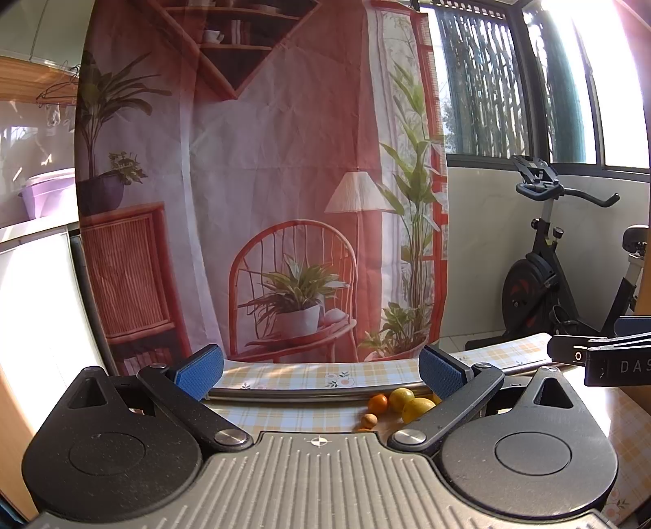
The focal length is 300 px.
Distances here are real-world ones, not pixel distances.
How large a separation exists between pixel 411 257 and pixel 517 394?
1040 millimetres

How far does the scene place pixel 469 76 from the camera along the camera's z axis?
1389 millimetres

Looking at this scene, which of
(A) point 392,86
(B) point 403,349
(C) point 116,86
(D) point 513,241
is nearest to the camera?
(C) point 116,86

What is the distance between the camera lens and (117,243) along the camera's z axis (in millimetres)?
563

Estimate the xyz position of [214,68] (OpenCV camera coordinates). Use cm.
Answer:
(-25.9, -51.0, 58.7)

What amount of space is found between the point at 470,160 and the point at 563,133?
70.9 cm

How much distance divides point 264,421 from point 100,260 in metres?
0.490

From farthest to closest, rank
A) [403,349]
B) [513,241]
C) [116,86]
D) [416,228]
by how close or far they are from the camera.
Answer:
1. [513,241]
2. [403,349]
3. [416,228]
4. [116,86]

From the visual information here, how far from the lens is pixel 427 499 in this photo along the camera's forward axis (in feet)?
0.137

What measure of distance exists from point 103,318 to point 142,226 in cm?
23.5

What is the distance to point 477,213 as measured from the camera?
4.855 ft

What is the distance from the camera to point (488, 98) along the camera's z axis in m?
1.413

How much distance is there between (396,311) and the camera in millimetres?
1093

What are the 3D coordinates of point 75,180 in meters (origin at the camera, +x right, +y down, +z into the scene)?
(-0.539, -0.210, 0.486)

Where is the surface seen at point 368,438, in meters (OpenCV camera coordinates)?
(0.011, 0.036, 0.061)

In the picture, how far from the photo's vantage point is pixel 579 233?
1064 millimetres

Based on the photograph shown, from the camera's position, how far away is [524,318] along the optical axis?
4.074ft

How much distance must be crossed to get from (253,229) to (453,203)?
1.169 meters

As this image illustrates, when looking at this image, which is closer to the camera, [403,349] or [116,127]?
[116,127]

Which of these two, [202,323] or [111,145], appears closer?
[111,145]

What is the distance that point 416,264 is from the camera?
1096 millimetres

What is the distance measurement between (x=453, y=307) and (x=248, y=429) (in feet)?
4.634
